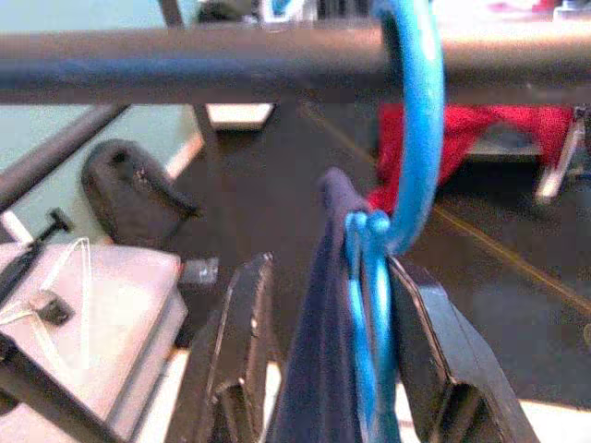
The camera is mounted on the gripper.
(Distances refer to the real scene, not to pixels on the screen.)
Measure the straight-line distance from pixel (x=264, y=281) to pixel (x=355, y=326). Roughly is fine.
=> 4 centimeters
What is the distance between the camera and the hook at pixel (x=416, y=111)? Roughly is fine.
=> 7 centimeters
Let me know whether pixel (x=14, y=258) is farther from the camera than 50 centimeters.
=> Yes
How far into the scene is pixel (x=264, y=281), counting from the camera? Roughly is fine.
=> 9 centimeters
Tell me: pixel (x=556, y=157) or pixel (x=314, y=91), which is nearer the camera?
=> Pixel (x=314, y=91)
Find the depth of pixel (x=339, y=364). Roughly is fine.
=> 11 centimeters
